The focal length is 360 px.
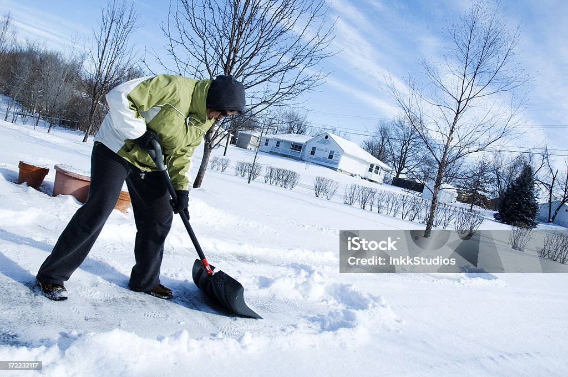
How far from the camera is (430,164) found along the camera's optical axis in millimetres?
9812

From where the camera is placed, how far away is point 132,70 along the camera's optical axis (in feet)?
57.8

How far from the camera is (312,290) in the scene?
3535 mm

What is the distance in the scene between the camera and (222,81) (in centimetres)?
242

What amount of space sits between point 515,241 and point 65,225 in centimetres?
1179

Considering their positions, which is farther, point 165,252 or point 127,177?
point 165,252

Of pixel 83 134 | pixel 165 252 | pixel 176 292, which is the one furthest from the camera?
pixel 83 134

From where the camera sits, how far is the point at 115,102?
2119 mm

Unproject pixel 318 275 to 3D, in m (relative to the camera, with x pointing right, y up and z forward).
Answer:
(0.36, -0.93, 3.88)

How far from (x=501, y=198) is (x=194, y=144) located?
4522 centimetres

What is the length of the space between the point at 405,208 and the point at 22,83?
36.5m

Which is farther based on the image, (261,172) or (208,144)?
(261,172)

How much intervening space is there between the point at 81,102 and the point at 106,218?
4347cm

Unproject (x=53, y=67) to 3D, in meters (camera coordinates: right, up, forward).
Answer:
(-18.59, 9.80, 29.36)

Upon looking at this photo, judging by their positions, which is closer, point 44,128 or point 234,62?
point 234,62

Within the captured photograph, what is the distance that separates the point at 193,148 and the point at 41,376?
1689mm

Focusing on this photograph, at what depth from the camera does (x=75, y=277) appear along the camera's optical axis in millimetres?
2662

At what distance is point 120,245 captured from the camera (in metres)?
3.65

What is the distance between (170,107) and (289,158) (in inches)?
1788

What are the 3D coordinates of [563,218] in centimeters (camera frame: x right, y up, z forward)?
(3333, -357, 4344)

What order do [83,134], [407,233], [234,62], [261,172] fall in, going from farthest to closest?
[83,134] → [261,172] → [407,233] → [234,62]

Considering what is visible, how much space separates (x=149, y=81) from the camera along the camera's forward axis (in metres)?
2.24

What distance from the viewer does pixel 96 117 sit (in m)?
28.8
